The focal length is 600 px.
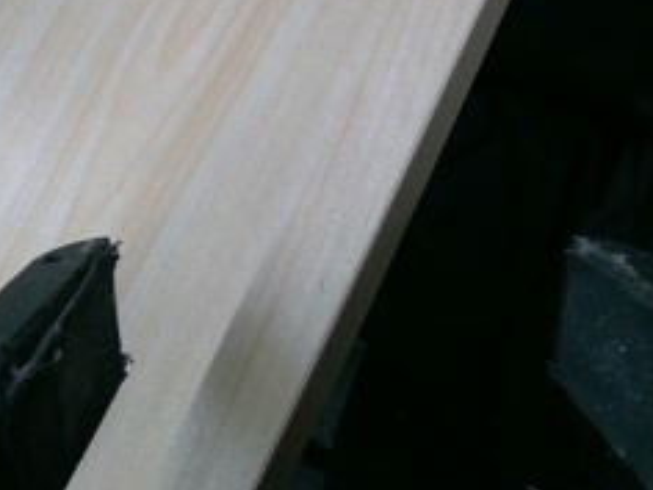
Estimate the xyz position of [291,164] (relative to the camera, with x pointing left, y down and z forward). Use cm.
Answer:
(0.7, -1.7, 12.5)

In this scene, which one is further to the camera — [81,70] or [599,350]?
[81,70]

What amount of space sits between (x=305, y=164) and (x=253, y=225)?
0.017 metres

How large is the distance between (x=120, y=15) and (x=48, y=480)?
12.1 cm

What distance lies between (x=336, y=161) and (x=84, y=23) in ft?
0.278

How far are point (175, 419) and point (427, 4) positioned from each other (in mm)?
100

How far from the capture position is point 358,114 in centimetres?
12.4

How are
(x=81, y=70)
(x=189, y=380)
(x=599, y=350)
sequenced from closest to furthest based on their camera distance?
(x=599, y=350) < (x=189, y=380) < (x=81, y=70)

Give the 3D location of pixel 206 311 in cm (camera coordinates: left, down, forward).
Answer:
(2.5, 1.3, 12.2)

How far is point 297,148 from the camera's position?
12.6 centimetres

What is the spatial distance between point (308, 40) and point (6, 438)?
10.1cm

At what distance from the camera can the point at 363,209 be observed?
0.118 metres

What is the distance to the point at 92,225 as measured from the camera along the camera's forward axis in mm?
135

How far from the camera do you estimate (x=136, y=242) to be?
0.430ft

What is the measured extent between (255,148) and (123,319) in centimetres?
4.7

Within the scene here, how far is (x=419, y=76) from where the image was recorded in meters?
0.123

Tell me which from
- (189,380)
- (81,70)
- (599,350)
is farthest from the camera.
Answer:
(81,70)

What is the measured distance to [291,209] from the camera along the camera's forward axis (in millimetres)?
123

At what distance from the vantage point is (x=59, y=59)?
0.504 feet

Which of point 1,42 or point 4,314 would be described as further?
point 1,42

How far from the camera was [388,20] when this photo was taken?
12.8cm

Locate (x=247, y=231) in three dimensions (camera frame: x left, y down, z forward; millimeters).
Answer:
(17, -3, 124)

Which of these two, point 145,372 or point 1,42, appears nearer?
point 145,372
